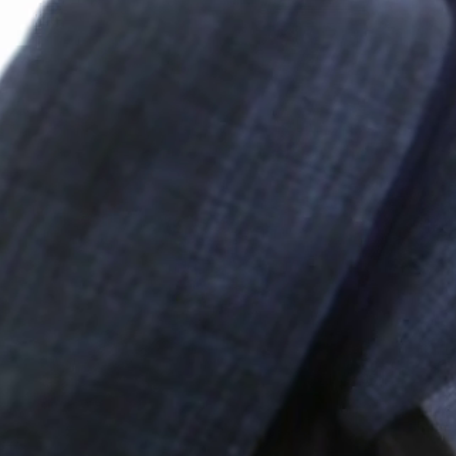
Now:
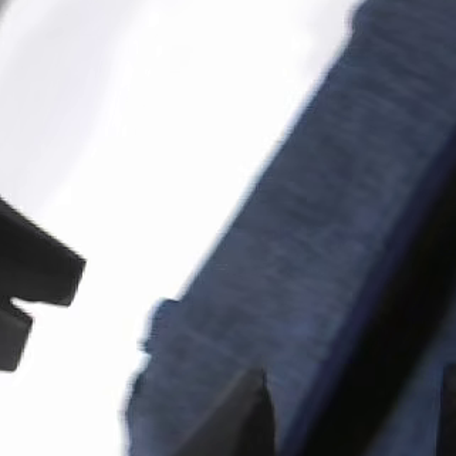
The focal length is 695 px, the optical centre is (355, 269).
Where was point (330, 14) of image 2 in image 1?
out of view
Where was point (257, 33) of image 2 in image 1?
out of view
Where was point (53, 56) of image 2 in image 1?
out of view
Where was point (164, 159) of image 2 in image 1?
out of view
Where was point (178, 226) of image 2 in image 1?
out of view
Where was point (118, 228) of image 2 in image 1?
out of view
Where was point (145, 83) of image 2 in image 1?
out of view
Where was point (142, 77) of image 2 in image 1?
out of view
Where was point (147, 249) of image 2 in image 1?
out of view
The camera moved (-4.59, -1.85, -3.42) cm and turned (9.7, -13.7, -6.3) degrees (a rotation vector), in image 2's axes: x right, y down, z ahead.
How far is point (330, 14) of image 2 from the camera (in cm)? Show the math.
Same point in image 1: out of view, so can't triangulate
Depth ≈ 44.7 cm
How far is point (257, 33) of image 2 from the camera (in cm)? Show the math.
Same point in image 1: out of view, so can't triangulate
Depth ≈ 47.5 cm
